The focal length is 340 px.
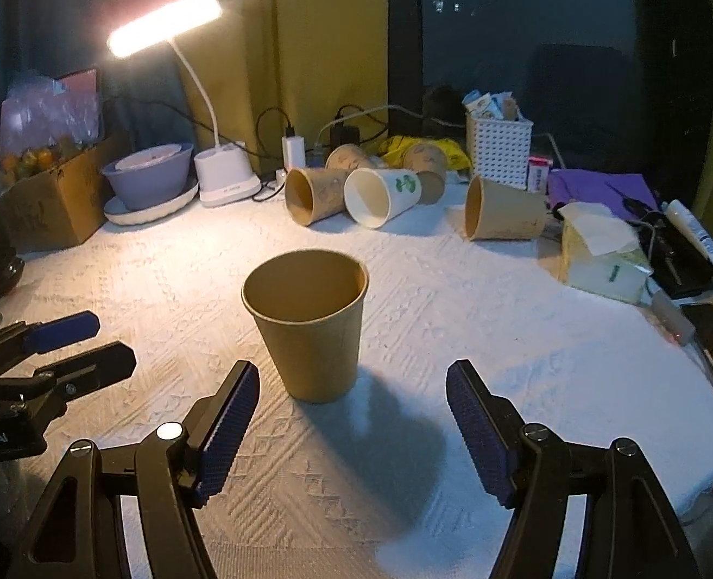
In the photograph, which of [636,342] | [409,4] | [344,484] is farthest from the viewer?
[409,4]

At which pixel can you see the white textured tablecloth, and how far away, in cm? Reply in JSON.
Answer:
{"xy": [493, 355], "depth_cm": 22.3}

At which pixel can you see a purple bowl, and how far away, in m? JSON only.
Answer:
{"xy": [149, 182], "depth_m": 0.416}

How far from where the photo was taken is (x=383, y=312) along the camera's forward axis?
268mm

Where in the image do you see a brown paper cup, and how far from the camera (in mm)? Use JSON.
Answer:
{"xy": [310, 324], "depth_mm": 152}

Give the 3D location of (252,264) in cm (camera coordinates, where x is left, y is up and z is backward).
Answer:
(10.7, 2.5, -33.4)

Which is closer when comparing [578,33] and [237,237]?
[237,237]

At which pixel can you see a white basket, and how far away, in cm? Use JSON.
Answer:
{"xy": [499, 144], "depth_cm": 46.1}

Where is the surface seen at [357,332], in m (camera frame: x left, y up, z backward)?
(0.000, -0.023, -0.177)

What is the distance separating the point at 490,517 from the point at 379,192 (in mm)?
336

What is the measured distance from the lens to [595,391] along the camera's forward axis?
18.5cm

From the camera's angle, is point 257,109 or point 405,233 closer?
point 405,233

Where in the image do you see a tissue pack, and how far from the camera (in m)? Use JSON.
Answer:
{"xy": [602, 258], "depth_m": 0.251}

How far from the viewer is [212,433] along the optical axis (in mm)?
73

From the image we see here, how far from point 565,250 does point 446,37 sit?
0.477m

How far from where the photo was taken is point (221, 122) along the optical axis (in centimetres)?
47.2

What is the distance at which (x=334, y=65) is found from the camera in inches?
17.69

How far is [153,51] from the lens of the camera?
0.382 m

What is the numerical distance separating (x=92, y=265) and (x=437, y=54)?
67.4 cm

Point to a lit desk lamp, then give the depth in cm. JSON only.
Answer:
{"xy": [168, 24], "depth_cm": 26.4}

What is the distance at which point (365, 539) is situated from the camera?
5.00 inches

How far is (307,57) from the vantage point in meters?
0.433

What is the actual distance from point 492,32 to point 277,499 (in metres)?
0.783
